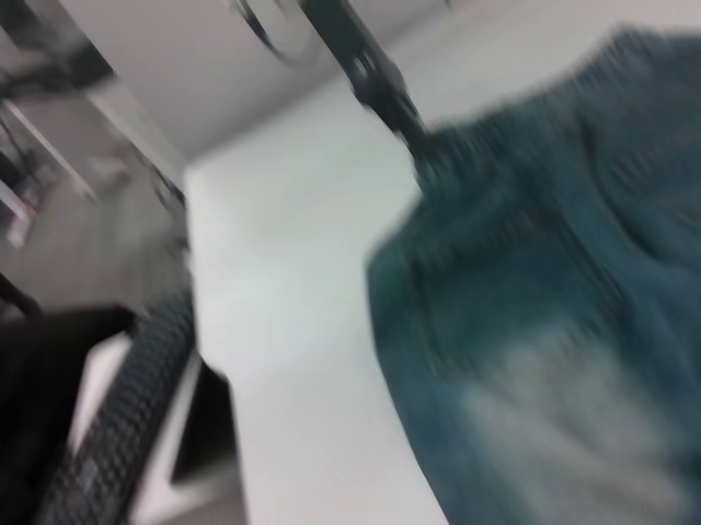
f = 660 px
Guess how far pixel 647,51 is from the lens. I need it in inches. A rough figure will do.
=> 21 inches
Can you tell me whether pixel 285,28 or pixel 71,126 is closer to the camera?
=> Pixel 285,28
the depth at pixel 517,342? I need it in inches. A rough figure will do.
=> 15 inches
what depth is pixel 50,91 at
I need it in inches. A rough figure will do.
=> 59 inches
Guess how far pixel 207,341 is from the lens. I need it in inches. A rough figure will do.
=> 22 inches
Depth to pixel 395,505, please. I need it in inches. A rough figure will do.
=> 14 inches
